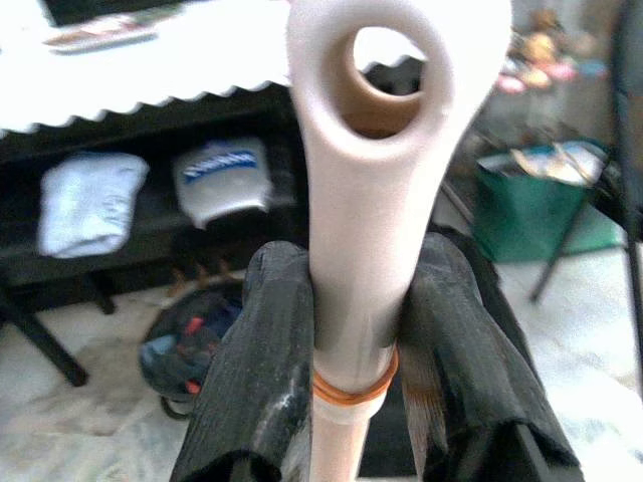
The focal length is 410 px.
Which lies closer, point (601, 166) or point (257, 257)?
point (257, 257)

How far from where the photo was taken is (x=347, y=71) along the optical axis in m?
0.066

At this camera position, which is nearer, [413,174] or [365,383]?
[413,174]

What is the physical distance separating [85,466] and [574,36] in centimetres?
172.4

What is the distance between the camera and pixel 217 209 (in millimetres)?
746

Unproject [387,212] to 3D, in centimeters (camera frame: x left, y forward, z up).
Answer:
(-1.0, 6.4, 0.4)

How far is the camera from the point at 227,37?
2.201ft

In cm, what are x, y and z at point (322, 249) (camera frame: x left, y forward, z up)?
(0.1, 7.6, -0.2)

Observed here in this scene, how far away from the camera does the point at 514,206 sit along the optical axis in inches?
41.45

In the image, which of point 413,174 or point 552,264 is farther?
point 552,264

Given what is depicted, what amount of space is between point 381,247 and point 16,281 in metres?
0.991

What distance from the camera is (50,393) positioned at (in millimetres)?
1062

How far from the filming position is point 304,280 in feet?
0.261

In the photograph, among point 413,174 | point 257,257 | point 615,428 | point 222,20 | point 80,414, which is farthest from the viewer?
point 80,414

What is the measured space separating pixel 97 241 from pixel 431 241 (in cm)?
78.3

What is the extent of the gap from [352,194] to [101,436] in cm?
113.1

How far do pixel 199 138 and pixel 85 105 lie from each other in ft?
0.742

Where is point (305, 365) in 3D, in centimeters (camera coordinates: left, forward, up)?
(0.3, 6.2, -2.0)

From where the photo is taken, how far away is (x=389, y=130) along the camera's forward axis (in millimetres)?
70

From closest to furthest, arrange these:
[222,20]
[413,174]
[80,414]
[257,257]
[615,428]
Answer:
1. [413,174]
2. [257,257]
3. [222,20]
4. [615,428]
5. [80,414]

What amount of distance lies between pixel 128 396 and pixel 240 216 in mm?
615

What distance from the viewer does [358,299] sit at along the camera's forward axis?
78mm

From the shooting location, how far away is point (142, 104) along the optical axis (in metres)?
0.714
